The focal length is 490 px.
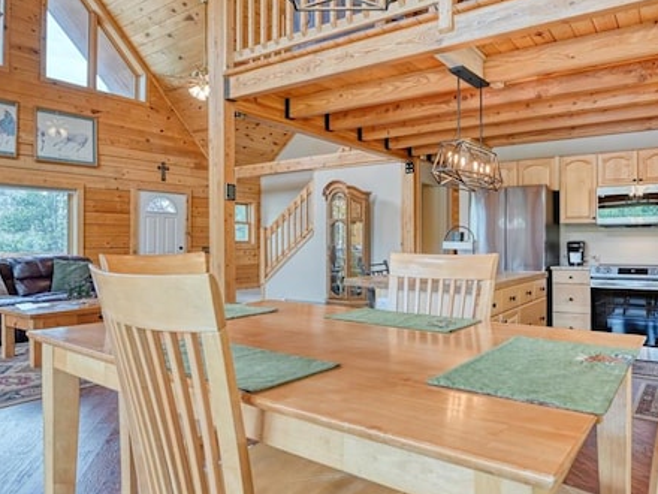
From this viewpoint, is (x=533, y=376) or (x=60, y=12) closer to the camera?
(x=533, y=376)

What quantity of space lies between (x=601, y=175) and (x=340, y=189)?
11.6ft

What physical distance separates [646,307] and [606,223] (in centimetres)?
95

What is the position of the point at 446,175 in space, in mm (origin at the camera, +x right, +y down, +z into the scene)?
(754, -454, 3060)

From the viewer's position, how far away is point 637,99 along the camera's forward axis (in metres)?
3.60

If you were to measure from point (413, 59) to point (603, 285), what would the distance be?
116 inches

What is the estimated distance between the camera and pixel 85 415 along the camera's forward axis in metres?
3.03

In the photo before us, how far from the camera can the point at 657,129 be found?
4.75 meters

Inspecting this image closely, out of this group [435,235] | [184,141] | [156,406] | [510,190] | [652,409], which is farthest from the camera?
[184,141]

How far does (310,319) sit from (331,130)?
3.04 metres

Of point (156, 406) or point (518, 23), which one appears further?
point (518, 23)

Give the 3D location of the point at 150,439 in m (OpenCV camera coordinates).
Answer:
(-0.34, 0.37, 0.97)

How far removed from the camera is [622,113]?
418 centimetres

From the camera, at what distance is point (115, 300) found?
93 cm

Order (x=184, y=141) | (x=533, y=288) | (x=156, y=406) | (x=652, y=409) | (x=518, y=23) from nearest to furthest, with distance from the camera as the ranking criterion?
(x=156, y=406) → (x=518, y=23) → (x=652, y=409) → (x=533, y=288) → (x=184, y=141)

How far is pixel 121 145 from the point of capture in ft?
25.3

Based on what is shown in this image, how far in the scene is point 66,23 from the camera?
24.2 feet

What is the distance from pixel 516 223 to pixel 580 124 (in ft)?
3.72

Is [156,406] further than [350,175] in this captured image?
No

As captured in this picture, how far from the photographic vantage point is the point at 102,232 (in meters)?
7.48

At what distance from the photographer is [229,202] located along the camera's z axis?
11.4 feet

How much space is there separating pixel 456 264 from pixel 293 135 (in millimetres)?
7606

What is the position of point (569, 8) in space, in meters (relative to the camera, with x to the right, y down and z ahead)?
(1.09, -1.08, 2.12)
